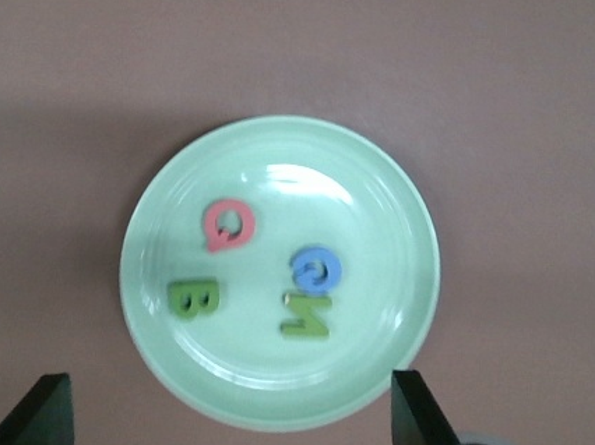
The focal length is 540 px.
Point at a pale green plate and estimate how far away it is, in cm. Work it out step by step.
Location: (317, 184)
Opposite edges: (120, 273), (439, 273)
Size in pixels = 439 − 120 = 319 px
True size ≈ 20.0 cm
Depth = focal length × true size / size in pixels = 540 × 20.0 / 319 = 33.9 cm
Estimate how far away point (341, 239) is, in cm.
35.4
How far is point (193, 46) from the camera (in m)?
0.345
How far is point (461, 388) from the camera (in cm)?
37.4
